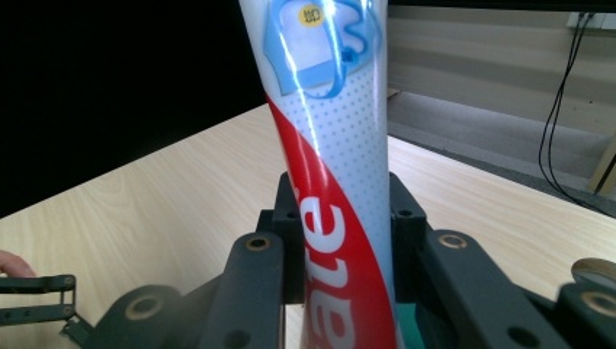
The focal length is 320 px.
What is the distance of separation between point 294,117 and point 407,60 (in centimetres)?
162.0

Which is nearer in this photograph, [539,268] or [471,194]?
[539,268]

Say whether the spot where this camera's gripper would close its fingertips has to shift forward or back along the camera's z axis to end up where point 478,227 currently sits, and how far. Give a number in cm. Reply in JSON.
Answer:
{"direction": "forward", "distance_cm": 20.6}

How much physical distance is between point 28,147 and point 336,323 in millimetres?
808

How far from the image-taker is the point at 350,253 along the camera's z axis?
0.232 feet

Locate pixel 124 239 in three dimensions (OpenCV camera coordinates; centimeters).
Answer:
(-21.5, 7.6, 36.8)

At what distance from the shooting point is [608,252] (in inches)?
10.90

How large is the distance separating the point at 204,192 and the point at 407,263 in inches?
14.99

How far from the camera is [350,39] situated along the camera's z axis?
0.206 feet

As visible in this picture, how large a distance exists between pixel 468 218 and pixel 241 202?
0.851ft

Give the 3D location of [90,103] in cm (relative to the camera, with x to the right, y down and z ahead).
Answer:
(-46.4, -15.0, 67.2)

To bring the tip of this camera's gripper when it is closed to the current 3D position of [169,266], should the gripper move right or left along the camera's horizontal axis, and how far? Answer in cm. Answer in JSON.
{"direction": "left", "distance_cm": 15.2}

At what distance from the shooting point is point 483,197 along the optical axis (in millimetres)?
353

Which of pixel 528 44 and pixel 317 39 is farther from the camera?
pixel 528 44

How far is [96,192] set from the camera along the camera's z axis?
1.492 ft

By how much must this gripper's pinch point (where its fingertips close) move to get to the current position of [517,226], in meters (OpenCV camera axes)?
(0.201, 0.045, 0.201)

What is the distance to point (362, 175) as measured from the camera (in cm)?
6.9

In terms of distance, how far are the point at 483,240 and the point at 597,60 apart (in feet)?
3.749

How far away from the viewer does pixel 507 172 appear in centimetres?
144.6

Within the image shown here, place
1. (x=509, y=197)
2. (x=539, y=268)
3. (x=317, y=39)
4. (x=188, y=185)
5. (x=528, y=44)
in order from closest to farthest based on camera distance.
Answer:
(x=317, y=39)
(x=539, y=268)
(x=509, y=197)
(x=188, y=185)
(x=528, y=44)

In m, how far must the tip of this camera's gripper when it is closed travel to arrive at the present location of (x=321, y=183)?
0.044

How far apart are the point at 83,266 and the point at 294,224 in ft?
1.211

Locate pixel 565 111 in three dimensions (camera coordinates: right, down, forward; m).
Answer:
(0.957, -0.232, 1.160)

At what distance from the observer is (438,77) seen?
4.757 feet

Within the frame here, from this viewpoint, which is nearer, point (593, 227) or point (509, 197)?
point (593, 227)

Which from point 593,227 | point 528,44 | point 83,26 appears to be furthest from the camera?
point 528,44

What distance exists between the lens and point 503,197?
0.348 metres
